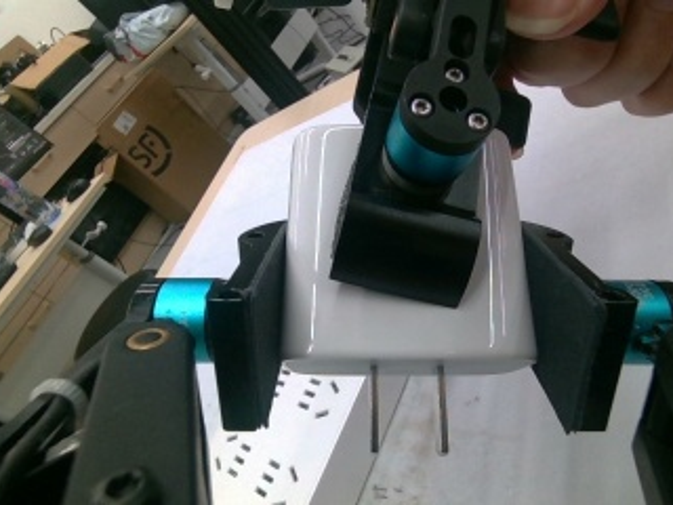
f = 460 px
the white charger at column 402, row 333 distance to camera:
0.09 meters
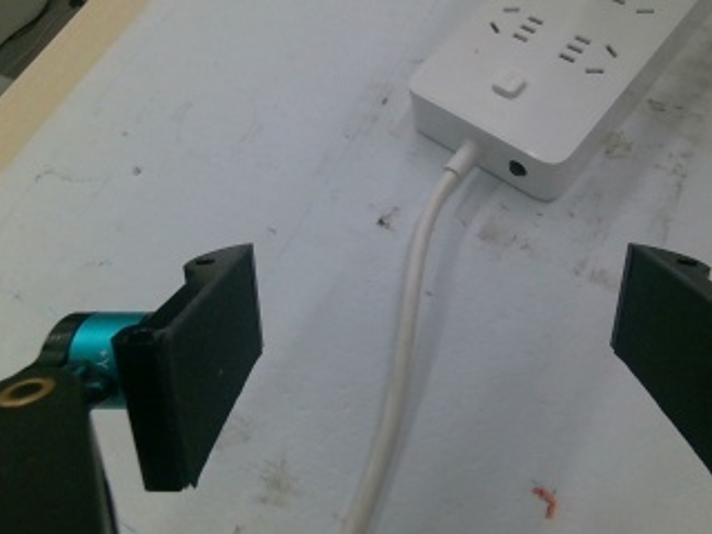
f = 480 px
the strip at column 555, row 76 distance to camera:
0.21 meters
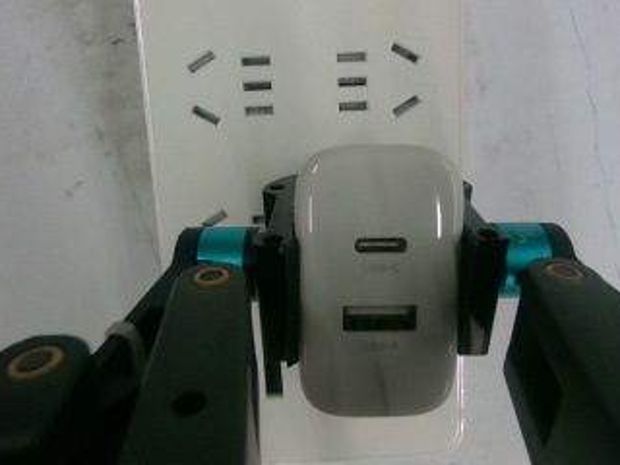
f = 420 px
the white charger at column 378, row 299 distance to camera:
0.09 meters
